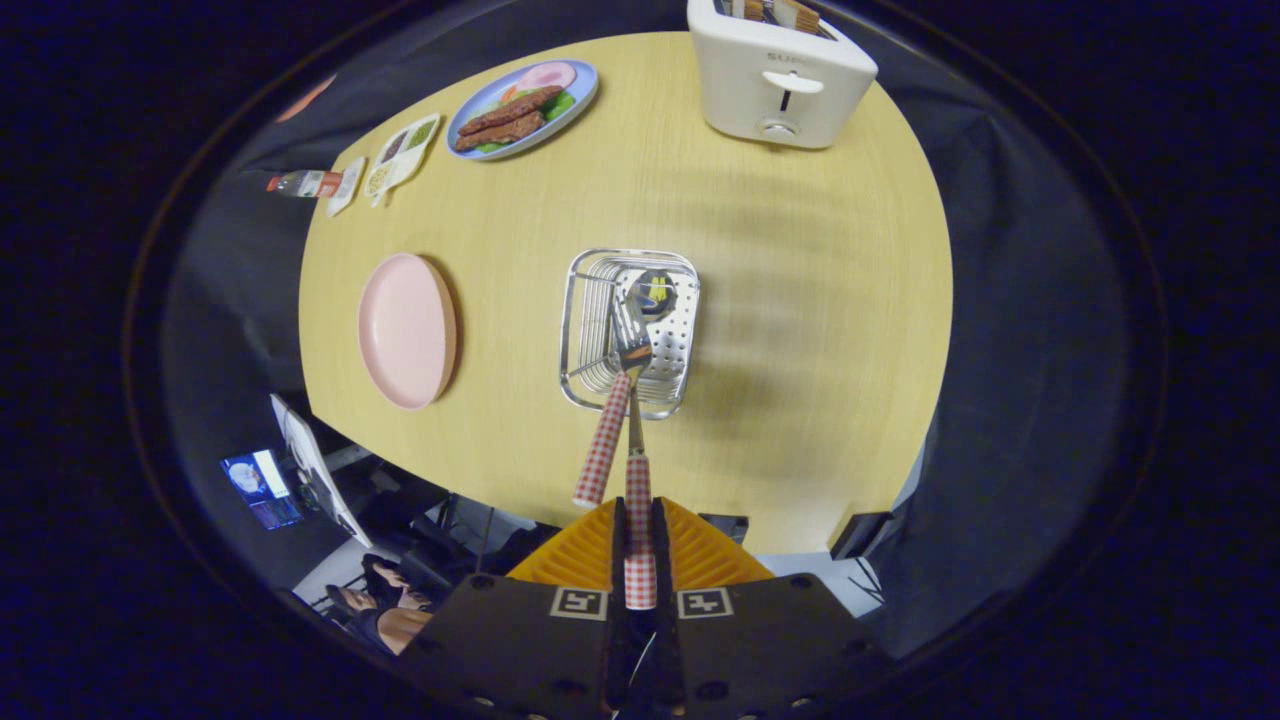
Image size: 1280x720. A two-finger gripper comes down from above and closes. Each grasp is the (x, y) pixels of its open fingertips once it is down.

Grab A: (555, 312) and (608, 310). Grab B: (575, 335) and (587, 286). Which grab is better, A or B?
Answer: A

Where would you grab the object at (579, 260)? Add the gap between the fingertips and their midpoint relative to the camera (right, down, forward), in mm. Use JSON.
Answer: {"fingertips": [[560, 306], [601, 318]], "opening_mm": 34, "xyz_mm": [-50, -45, 228]}

